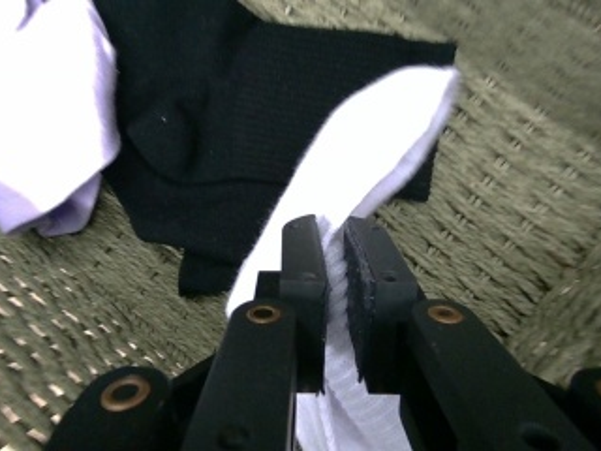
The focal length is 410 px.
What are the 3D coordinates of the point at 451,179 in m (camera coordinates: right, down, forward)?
(0.072, -0.022, 0.196)

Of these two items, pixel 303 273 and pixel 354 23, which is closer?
pixel 303 273

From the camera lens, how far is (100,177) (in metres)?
0.211

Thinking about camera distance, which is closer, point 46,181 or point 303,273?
point 303,273

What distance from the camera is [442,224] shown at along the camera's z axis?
0.197 metres

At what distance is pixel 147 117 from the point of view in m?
0.182

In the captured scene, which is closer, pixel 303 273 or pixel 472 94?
pixel 303 273

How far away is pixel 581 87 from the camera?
189 mm

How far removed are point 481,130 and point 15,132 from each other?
215 mm

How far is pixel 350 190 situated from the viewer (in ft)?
0.423

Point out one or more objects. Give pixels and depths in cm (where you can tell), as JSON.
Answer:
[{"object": "white sock", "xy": [367, 160]}, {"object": "black sock", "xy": [205, 141], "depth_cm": 19.3}]

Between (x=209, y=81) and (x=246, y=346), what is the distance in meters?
0.157

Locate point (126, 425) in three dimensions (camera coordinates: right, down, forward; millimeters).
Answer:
(-22, 25, 51)

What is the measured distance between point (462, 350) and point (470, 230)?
146 mm

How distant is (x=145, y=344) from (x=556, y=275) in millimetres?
198

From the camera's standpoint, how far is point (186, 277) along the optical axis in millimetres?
197

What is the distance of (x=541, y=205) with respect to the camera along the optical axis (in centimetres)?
19.2

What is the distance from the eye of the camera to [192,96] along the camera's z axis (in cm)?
18.9
